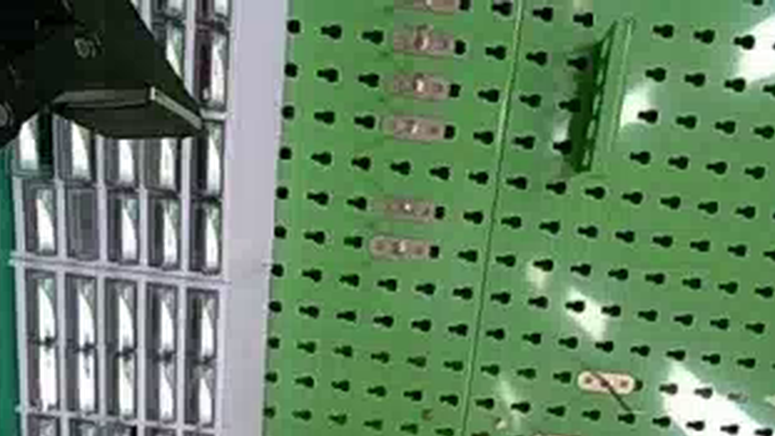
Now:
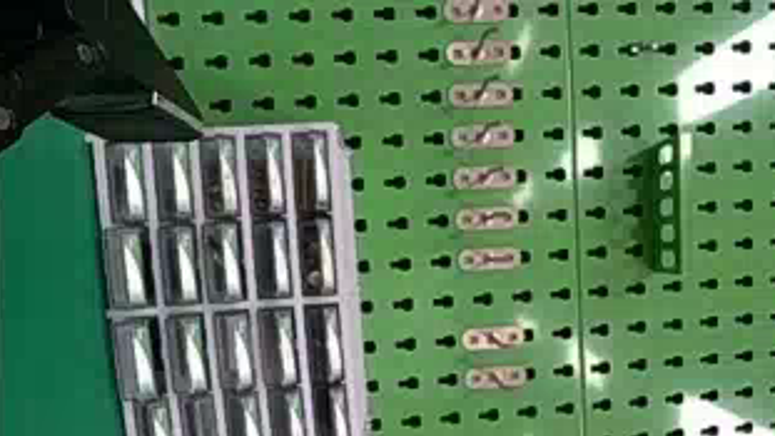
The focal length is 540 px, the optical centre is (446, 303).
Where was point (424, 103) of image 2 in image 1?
out of view
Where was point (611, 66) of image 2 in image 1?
out of view
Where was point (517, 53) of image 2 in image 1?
out of view
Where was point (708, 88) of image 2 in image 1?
out of view
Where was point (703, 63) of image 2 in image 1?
out of view
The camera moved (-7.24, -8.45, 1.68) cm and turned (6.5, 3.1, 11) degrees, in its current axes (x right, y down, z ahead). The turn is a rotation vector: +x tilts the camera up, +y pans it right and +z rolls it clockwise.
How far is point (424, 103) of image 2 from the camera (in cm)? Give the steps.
Same point in image 1: out of view, so can't triangulate
Depth by eye ≈ 70.5 cm
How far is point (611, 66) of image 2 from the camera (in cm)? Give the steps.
Same point in image 1: out of view, so can't triangulate
Depth by eye ≈ 71.9 cm
